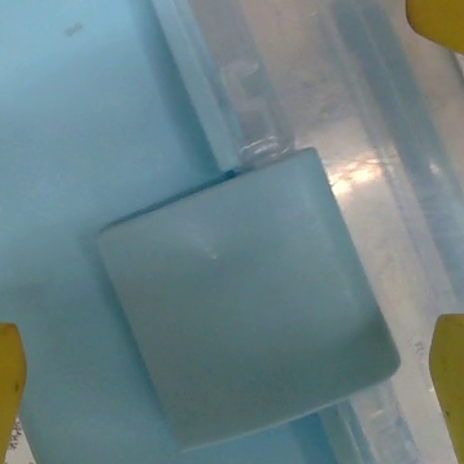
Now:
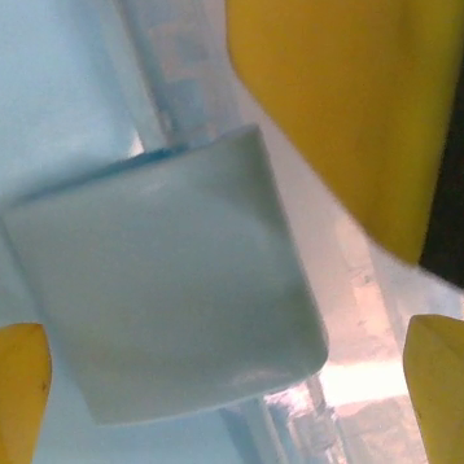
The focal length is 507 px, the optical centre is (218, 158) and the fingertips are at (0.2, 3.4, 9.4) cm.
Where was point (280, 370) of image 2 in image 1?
[353, 375]
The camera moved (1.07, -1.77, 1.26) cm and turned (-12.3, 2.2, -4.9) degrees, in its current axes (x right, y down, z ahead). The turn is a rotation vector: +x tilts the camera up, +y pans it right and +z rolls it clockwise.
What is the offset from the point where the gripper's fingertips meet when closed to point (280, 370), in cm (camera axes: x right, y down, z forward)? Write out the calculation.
In image 1: (353, 375)
Lens distortion: small
With the camera's turn undone = (353, 375) rotated by (12.3, -2.2, 4.9) degrees = (311, 263)
Disparity in y = 263 − 370 = -107 px
Pixels from centre = 263 − 158 = 105 px
Depth = (focal length × move down − pixels from centre × move ahead) / disparity = (507 × (-1.77) − 105 × 1.26) / (-107) = (-897.39 − 132.3) / (-107) = -1029.69 / (-107) = 9.6 cm
Right of the camera = (x − centre x) × depth / focal length = (280 − 218) × 9.6 / 507 = 1.2 cm
Down from the camera = (y − centre y) × depth / focal length = (370 − 158) × 9.6 / 507 = 4.0 cm
Offset = (right, down, depth) − fingertips = (1.2, 4.0, 9.6) − (0.2, 3.4, 9.4) = (1.0, 0.6, 0.2) cm
Between the fingers? yes
